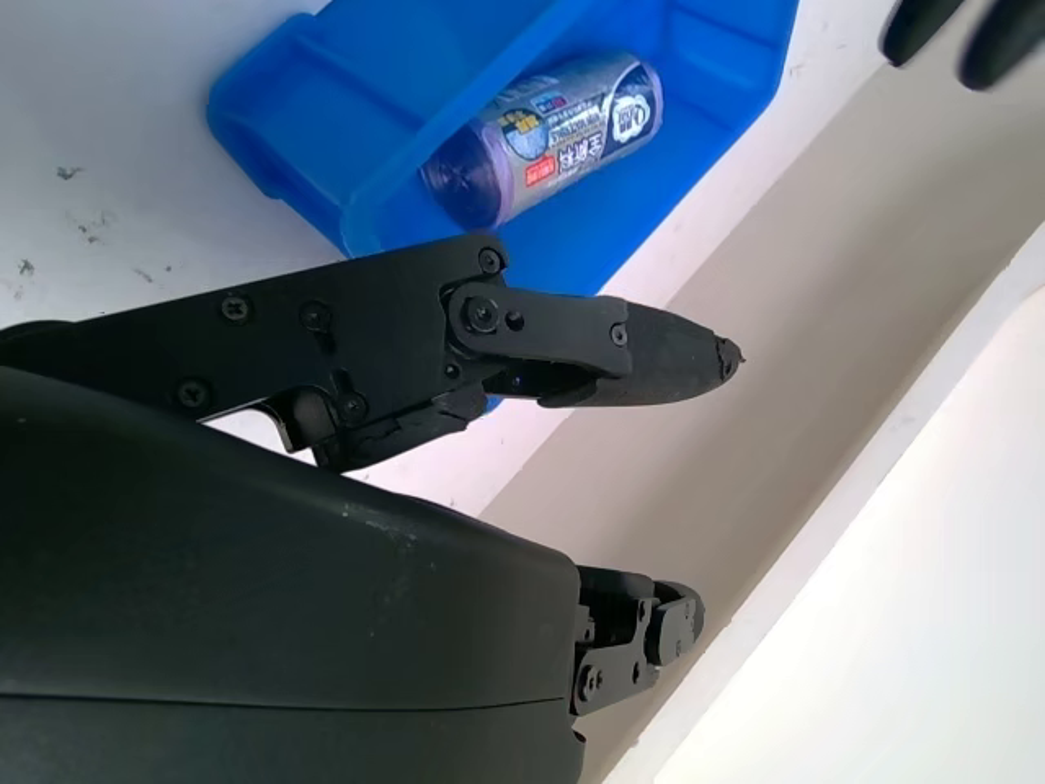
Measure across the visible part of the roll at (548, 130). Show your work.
Actual span ≈ 11.8 cm
Edges: (433, 195), (656, 71)
Span in pixels = √((656 - 433)² + (195 - 71)²) = 255 px
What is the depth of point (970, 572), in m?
0.642
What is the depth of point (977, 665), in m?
0.634
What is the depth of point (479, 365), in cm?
9.1
